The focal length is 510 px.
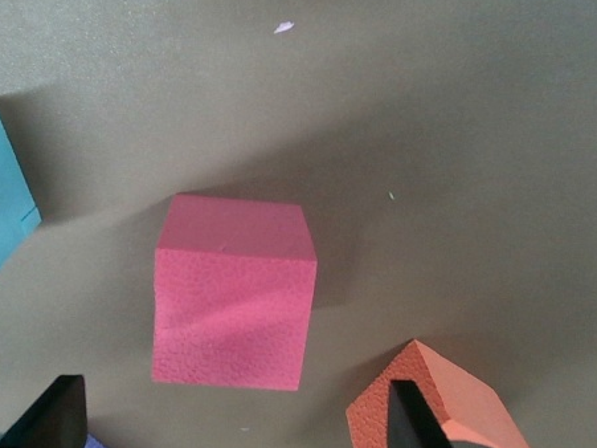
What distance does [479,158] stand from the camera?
0.800 ft

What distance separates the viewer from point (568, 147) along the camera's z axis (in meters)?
0.246

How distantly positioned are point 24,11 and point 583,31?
0.236m

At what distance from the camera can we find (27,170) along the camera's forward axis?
0.224m

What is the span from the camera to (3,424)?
27.8 centimetres

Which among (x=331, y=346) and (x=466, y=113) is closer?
(x=466, y=113)

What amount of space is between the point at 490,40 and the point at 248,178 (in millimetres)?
122

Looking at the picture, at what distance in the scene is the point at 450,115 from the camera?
0.234 meters

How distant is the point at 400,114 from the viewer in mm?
232

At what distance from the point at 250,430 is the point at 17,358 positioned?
0.438 ft

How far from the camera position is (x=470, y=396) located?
0.264 meters

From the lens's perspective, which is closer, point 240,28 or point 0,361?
point 240,28

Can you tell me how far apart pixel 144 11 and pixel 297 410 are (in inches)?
8.69

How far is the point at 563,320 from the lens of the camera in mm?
286

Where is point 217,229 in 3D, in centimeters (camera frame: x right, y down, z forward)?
(-3.3, 0.2, 20.5)

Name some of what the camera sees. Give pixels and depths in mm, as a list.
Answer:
- red block (232, 310): 195 mm

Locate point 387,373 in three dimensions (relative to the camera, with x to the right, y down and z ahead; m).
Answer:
(0.048, 0.081, 0.283)

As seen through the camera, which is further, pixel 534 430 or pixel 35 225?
pixel 534 430
